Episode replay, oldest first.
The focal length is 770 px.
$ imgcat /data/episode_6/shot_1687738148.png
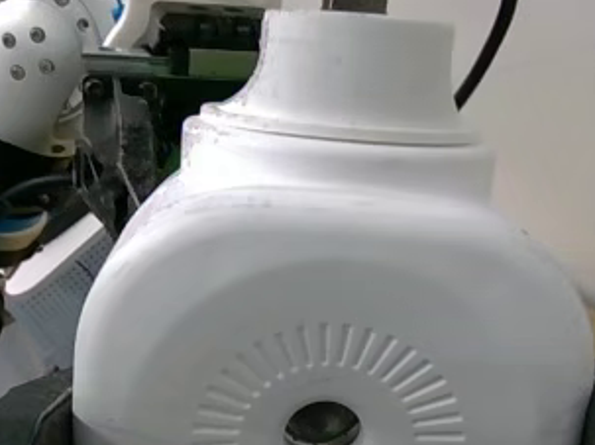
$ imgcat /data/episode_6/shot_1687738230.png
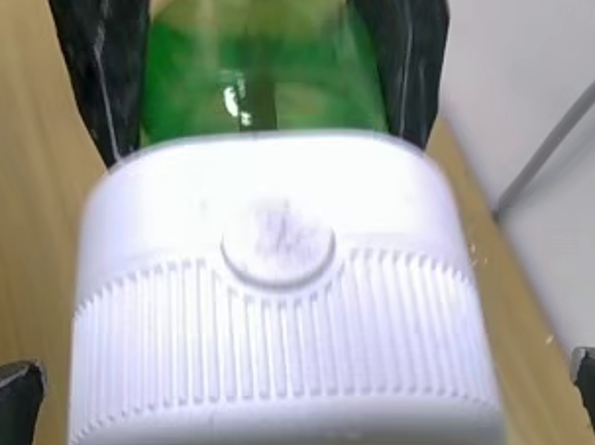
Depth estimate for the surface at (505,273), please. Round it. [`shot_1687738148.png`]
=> 8 centimetres
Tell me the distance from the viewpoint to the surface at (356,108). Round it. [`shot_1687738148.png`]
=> 8 centimetres
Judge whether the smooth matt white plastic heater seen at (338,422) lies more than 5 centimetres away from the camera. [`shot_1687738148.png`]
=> yes
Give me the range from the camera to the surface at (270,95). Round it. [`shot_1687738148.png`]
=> 9 centimetres
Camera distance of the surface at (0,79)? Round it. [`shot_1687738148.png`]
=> 30 centimetres
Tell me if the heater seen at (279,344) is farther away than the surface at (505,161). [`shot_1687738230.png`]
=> no
